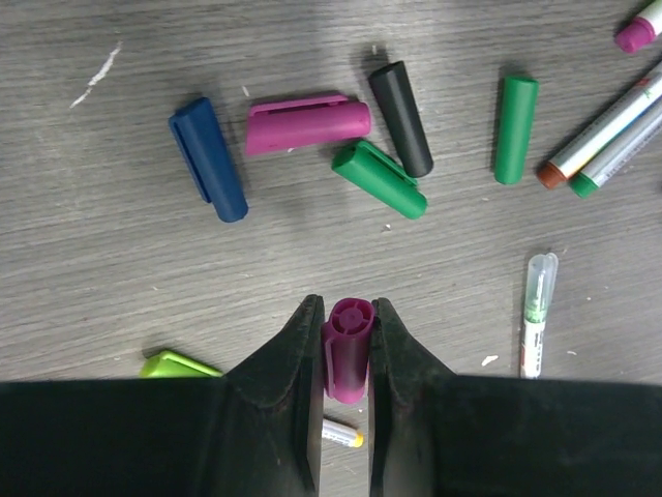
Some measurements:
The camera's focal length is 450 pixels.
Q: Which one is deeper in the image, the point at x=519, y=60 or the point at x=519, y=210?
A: point at x=519, y=210
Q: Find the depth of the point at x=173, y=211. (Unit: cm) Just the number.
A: 16.0
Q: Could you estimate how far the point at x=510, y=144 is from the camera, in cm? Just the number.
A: 16.4
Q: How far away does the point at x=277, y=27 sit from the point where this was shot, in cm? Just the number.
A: 13.2
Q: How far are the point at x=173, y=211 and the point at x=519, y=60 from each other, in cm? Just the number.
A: 13.4
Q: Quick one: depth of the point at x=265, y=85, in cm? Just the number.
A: 14.1
